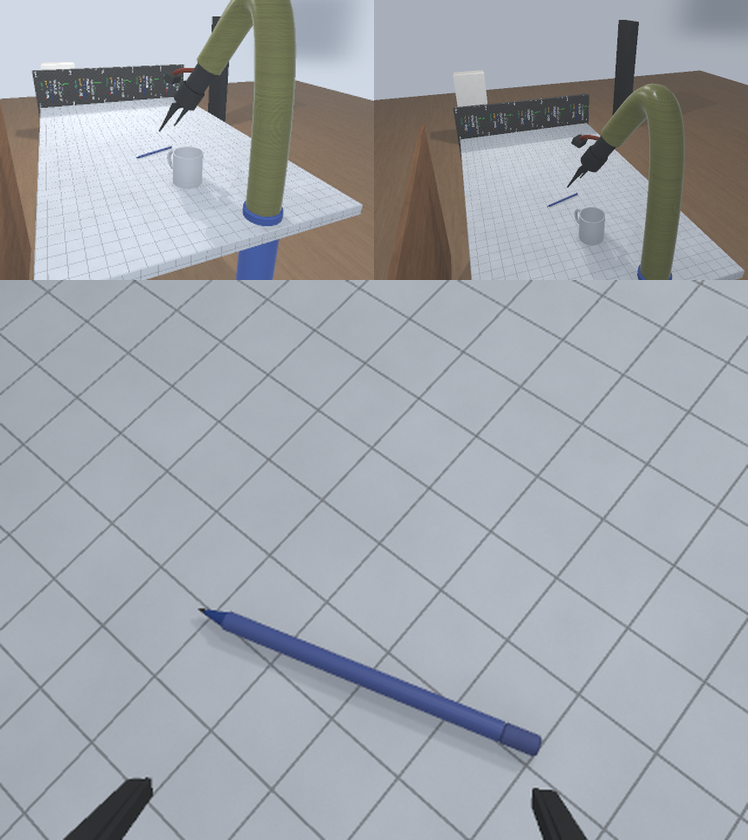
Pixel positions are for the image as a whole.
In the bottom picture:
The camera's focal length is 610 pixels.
Prompt: Which sits further from the lens, the surface at (407, 616) or the surface at (175, 422)?
A. the surface at (175, 422)
B. the surface at (407, 616)
Response: A. the surface at (175, 422)

Prompt: Depth to the pen at (378, 682), please.
A. 0.56 m
B. 0.35 m
C. 0.22 m
Response: C. 0.22 m

Prompt: Depth of the surface at (730, 576) from the viewer?
A. 0.46 m
B. 0.23 m
C. 0.12 m
Response: B. 0.23 m

Prompt: For the surface at (203, 760) and the surface at (441, 331), which is farther from the camera?
A. the surface at (203, 760)
B. the surface at (441, 331)
Response: B. the surface at (441, 331)

